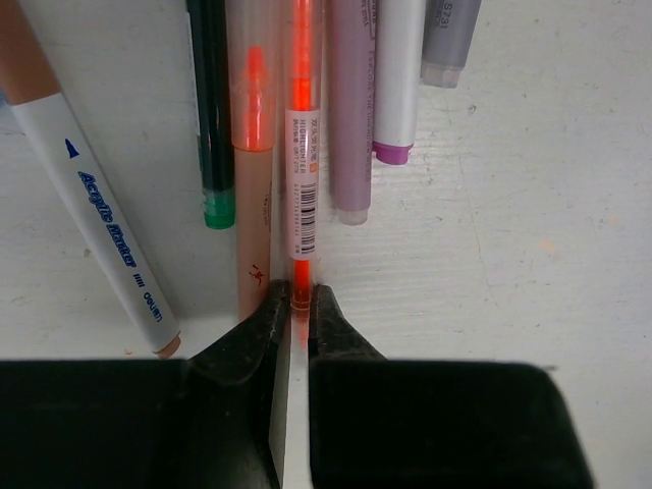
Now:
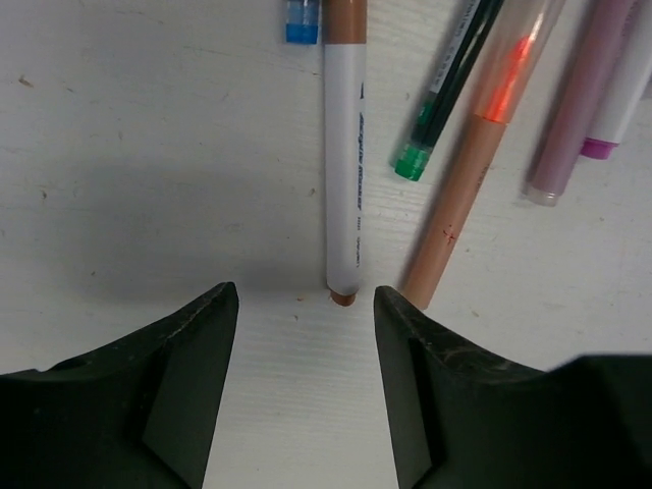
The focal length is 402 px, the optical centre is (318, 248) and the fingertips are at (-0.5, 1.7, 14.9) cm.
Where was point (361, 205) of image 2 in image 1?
[133, 261]
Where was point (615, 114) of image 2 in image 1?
[395, 113]
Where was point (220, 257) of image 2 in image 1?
[22, 331]
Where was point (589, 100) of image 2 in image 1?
[358, 102]
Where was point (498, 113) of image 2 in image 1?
[256, 141]
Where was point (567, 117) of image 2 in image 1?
[341, 126]
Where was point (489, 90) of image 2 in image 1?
[238, 119]
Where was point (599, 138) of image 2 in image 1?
[389, 142]
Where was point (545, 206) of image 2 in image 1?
[351, 224]
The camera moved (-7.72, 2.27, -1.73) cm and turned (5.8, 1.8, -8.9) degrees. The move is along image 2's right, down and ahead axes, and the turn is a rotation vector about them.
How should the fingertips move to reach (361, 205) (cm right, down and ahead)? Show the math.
Same point in image 1: (133, 261)
Lens distortion: small
Without the rotation = (133, 261) rotated by (-5.8, -1.8, 8.9) degrees = (114, 272)
Parallax in x = 114 - 361 = -247 px
Pixels from centre = 114 - 318 = -204 px
Depth = (focal length * move right - pixels from centre * move ahead) / parallax = (402 * (-7.72) - (-204) * (-1.73)) / (-247) = (-3103.44 - 352.92) / (-247) = -3456.36 / (-247) = 14.0 cm
Right of the camera = (x - centre x) * depth / focal length = (361 - 318) * 14.0 / 402 = 1.5 cm
Down from the camera = (y - centre y) * depth / focal length = (205 - 248) * 14.0 / 402 = -1.5 cm
Offset = (right, down, depth) - fingertips = (1.5, -1.5, 14.0) - (-0.5, 1.7, 14.9) = (2.0, -3.2, -0.9) cm
Would the fingertips close on that exact spot? no
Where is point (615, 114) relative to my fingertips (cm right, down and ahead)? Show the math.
Same point in image 1: (395, 113)
Lens distortion: small
Without the rotation = (395, 113) rotated by (-5.8, -1.8, 8.9) degrees = (396, 169)
Parallax in x = 396 - 615 = -219 px
Pixels from centre = 396 - 318 = 78 px
Depth = (focal length * move right - pixels from centre * move ahead) / parallax = (402 * (-7.72) - 78 * (-1.73)) / (-219) = (-3103.44 - (-134.94)) / (-219) = -2968.5 / (-219) = 13.6 cm
Right of the camera ≈ 10.3 cm
Down from the camera ≈ -4.6 cm
Offset = (right, down, depth) - fingertips = (10.3, -4.6, 13.6) - (-0.5, 1.7, 14.9) = (10.8, -6.3, -1.3) cm
Would the fingertips close on that exact spot? no
